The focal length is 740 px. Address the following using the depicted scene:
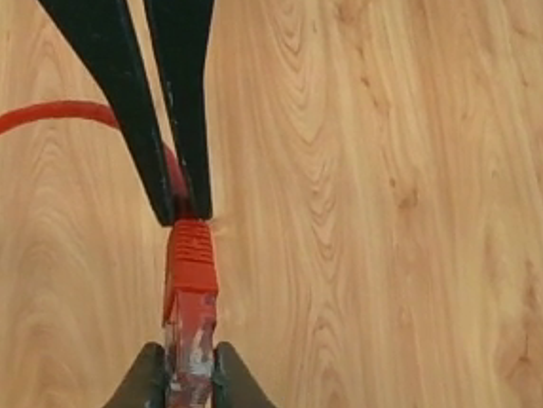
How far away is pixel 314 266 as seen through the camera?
572 mm

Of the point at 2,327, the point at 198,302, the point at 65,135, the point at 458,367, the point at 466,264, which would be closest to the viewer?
the point at 198,302

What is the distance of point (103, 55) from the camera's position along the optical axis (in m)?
0.129

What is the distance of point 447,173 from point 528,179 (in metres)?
0.085

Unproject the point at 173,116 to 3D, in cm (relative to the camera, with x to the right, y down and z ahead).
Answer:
(-1.9, -1.7, 14.3)

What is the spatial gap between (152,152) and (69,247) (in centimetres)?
38.0

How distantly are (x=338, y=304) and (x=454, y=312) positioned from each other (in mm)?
103

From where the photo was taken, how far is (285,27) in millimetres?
658

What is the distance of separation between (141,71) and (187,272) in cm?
3.8

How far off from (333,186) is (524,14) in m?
0.315

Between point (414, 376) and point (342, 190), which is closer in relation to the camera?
point (414, 376)

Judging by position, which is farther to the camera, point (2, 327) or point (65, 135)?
point (65, 135)

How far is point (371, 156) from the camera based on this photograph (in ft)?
2.081

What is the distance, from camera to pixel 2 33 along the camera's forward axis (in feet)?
1.815

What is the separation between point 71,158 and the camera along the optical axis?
533mm

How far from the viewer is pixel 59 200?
517 millimetres

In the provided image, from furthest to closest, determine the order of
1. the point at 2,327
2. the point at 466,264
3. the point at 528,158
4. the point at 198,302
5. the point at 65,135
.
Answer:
the point at 528,158 → the point at 466,264 → the point at 65,135 → the point at 2,327 → the point at 198,302

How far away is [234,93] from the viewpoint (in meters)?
0.609

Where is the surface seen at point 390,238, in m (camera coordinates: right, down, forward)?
(0.095, 0.029, 0.608)

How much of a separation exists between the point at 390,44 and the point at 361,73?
48 millimetres

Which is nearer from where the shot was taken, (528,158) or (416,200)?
(416,200)

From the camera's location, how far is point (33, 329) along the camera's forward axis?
474 mm

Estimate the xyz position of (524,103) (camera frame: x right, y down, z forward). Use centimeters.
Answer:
(23.6, -9.3, 72.7)
